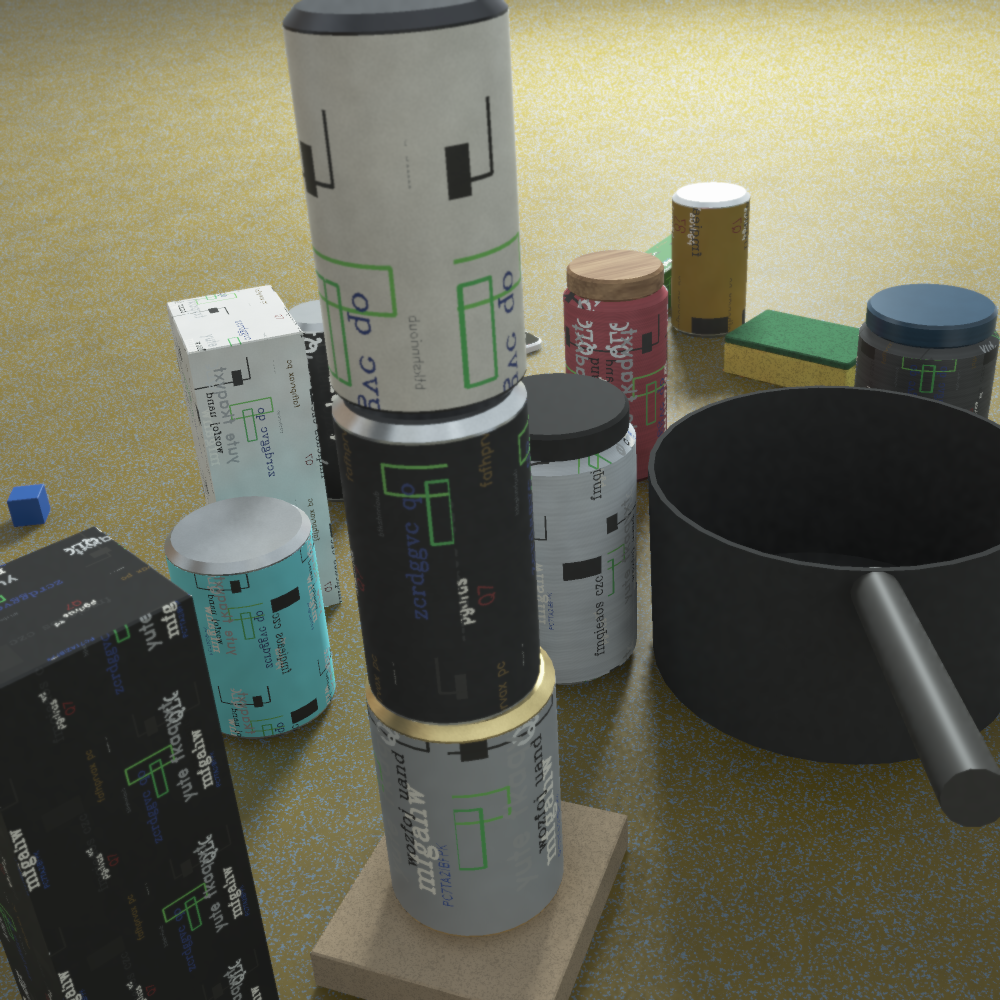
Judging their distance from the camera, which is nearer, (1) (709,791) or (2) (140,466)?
(1) (709,791)

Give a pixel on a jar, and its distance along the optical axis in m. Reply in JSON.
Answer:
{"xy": [583, 523], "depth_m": 0.622}

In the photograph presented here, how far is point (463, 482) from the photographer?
39.8cm

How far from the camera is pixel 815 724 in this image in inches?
23.67

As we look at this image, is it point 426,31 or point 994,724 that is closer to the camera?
point 426,31

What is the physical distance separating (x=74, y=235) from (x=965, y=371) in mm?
1105

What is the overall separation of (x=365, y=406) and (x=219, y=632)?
0.26 metres

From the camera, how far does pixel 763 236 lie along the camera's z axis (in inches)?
52.41

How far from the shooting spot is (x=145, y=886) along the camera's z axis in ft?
1.41

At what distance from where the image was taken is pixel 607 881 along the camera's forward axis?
0.54 m

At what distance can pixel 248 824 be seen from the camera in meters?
0.60

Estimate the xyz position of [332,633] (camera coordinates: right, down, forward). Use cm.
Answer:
(-9.9, 7.9, 73.2)

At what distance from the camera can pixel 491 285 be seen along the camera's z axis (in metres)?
0.38

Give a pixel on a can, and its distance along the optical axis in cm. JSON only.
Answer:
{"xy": [473, 813], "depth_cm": 46.7}

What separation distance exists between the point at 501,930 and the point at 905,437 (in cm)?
38.1

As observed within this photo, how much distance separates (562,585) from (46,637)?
30.7 centimetres

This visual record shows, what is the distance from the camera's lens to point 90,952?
42.1 centimetres

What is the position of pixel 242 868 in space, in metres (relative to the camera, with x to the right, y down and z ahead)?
(-0.095, 0.137, 0.459)

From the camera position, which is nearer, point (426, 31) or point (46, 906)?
point (426, 31)
